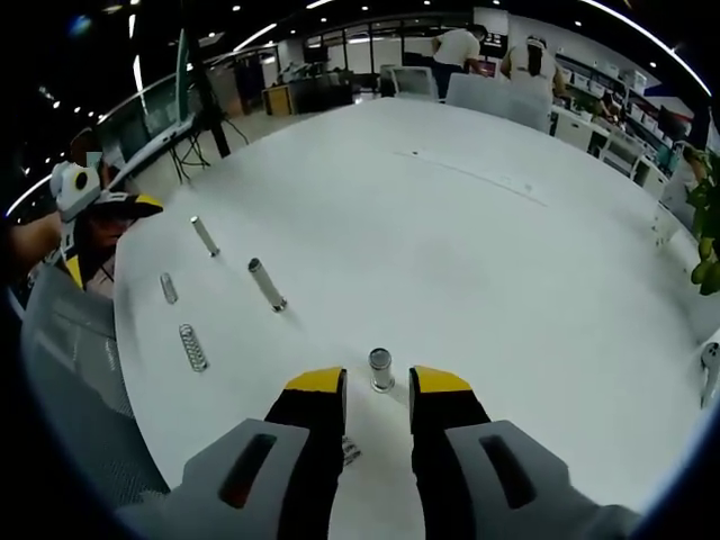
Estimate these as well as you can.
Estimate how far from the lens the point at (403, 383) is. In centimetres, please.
15.4

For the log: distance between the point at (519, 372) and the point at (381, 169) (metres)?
0.347

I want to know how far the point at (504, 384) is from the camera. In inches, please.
5.6

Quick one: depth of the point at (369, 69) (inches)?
163.6

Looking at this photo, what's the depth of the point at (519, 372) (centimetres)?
14.6

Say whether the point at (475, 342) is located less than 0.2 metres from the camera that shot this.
yes

